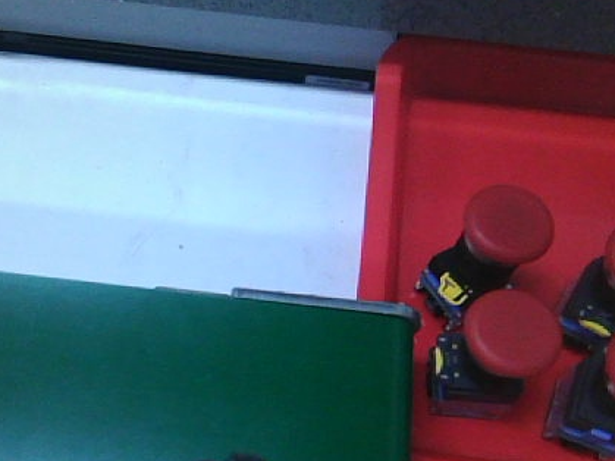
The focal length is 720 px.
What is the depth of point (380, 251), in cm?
35.4
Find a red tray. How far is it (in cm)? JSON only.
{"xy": [589, 131], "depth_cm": 41.7}
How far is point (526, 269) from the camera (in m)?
0.382
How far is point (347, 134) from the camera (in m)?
0.423
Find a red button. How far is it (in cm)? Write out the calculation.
Pixel: (511, 332)
Edges: (464, 333), (559, 333)
Size in pixels = 559 - 464 = 95 px
True size ≈ 3.7 cm
Distance from the camera = focal length × true size / size in pixels = 720 × 3.7 / 95 = 28.0 cm
